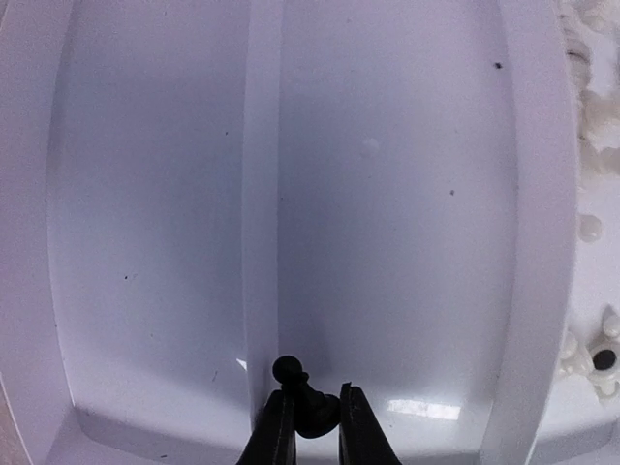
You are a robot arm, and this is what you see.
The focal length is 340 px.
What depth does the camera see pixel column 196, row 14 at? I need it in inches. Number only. 4.1
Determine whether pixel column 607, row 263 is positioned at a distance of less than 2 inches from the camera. nope
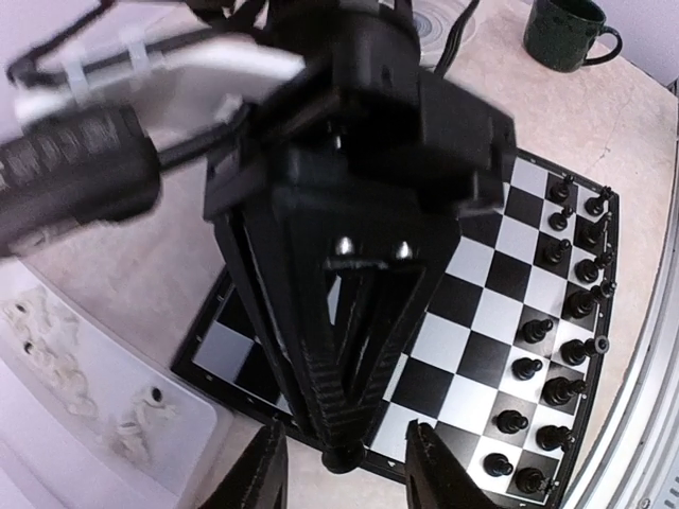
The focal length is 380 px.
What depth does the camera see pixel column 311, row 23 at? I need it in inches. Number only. 4.2
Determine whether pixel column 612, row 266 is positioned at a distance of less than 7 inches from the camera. nope
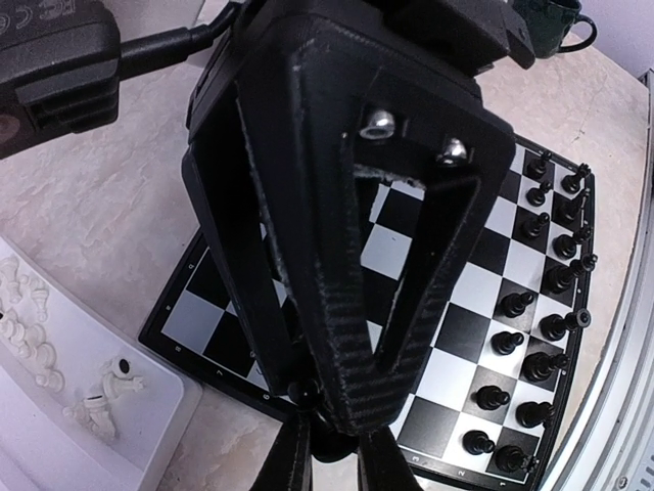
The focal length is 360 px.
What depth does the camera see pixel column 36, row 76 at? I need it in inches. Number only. 1.8
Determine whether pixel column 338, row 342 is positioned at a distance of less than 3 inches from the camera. yep
